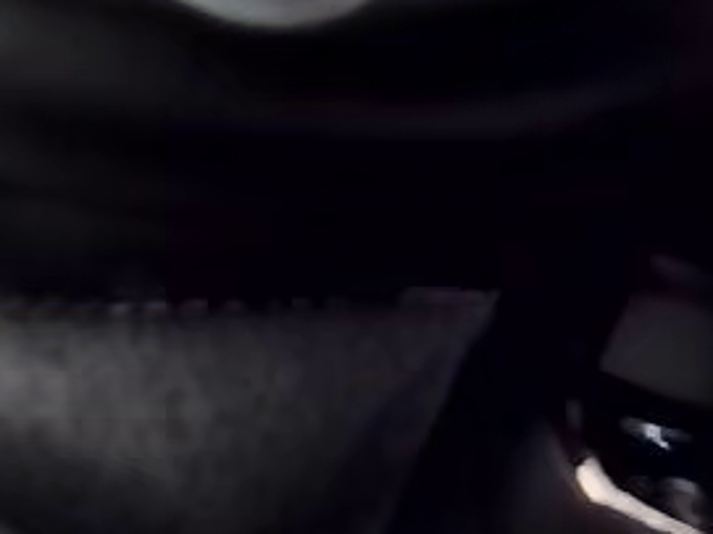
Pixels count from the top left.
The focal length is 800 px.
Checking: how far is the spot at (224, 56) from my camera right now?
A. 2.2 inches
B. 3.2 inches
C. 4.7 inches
A
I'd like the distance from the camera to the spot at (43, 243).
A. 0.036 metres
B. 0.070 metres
B
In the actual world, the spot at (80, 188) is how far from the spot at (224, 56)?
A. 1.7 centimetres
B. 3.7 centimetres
A
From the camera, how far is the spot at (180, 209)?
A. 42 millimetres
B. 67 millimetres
B
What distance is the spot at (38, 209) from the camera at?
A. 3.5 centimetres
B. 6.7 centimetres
B
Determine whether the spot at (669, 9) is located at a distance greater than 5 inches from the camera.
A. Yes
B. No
B
